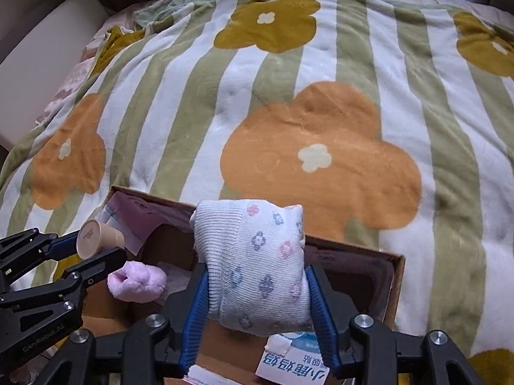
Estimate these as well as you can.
Report the depth value at the fleece blanket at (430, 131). No need to be exact.
Answer: 11 inches.
Tell me the distance between the camera and the white sock. No need to be exact.
Answer: 4 inches.
how far apart the fleece blanket at (430, 131) and the white sock at (251, 242)
No need to be exact.
Answer: 13 inches.
